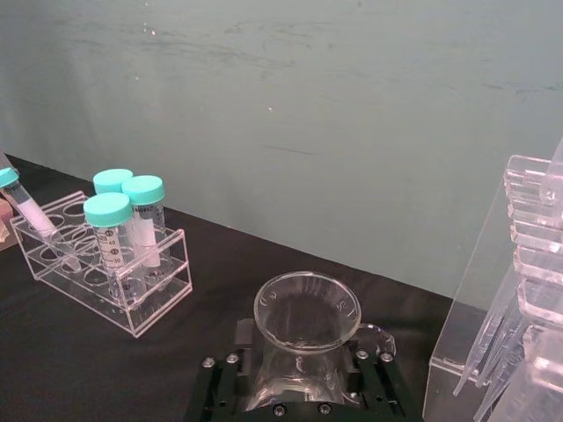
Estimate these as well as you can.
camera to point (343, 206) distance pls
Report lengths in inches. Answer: 31.0 inches, roughly.
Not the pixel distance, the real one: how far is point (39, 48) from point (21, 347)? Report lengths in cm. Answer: Just about 104.9 centimeters.
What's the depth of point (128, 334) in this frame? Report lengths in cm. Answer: That's 30.9 centimeters.
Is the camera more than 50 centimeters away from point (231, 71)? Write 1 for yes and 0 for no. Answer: 1
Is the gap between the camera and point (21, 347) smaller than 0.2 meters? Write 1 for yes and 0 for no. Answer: 0
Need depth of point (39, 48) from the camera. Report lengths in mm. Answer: It's 1006 millimeters away.
